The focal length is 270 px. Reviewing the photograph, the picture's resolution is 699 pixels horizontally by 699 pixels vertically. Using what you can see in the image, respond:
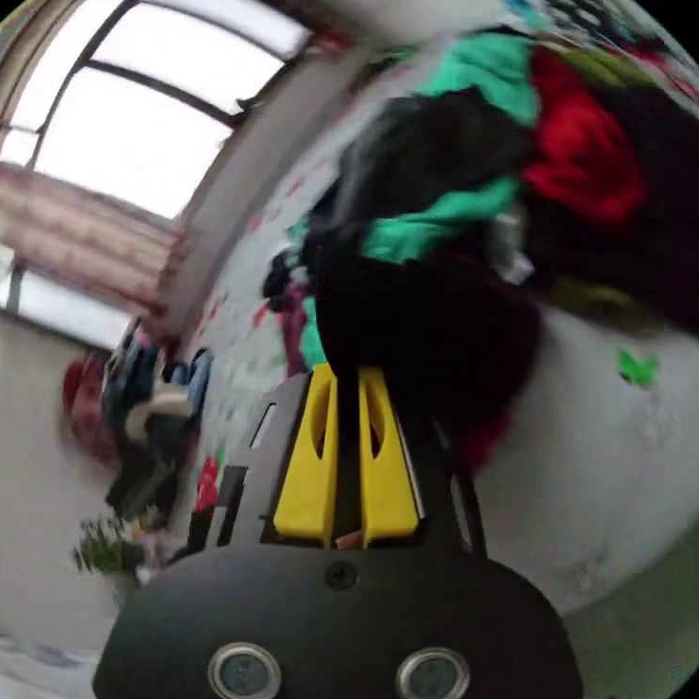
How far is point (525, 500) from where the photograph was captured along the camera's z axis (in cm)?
18.4

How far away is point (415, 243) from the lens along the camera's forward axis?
10.51 inches

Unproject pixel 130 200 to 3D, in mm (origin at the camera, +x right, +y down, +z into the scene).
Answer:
(-1596, -1148, 1393)

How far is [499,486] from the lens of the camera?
20.7 cm

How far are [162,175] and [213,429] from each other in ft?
6.410

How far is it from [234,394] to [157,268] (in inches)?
68.50

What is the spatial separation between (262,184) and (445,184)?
1.890 metres

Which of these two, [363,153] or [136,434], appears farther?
[136,434]

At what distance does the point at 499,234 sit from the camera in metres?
0.249

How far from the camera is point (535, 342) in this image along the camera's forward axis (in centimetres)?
23.1

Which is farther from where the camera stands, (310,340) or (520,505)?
(310,340)

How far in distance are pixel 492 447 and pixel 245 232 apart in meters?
1.891

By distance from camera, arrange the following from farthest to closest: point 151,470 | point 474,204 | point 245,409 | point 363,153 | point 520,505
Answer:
point 151,470
point 245,409
point 363,153
point 474,204
point 520,505

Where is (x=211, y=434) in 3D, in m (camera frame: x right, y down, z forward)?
(-0.447, 0.271, 0.761)

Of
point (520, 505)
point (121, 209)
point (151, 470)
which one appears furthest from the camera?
point (121, 209)

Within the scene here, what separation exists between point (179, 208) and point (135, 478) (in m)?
1.860

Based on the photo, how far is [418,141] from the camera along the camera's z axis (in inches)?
11.89

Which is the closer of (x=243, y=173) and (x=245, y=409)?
(x=245, y=409)

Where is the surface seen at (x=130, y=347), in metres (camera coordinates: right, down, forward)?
(-0.835, -0.023, 0.808)

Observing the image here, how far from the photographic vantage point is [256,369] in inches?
26.24

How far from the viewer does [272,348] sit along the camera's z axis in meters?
0.640

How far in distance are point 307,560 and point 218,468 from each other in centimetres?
73.7

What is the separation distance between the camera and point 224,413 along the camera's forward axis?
0.732 meters
